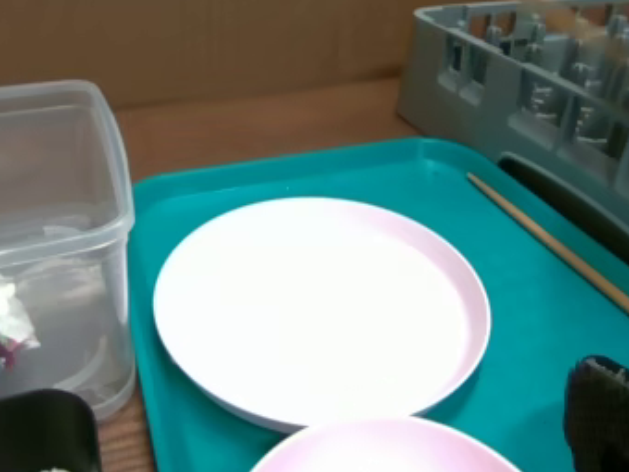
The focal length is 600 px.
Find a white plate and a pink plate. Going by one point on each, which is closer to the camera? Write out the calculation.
White plate: at (322, 302), depth ≈ 35.8 cm
Pink plate: at (400, 458), depth ≈ 23.3 cm
Compare the depths: 23.3 < 35.8
Answer: pink plate
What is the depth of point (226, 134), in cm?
56.7
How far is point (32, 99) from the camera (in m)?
0.377
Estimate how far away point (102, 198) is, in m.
0.362
